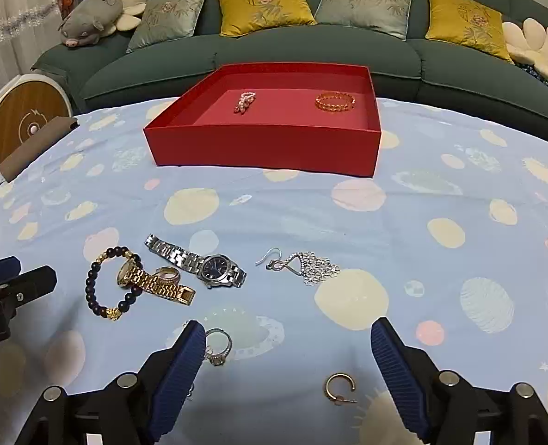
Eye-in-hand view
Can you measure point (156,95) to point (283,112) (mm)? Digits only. 862
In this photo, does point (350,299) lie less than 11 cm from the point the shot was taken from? no
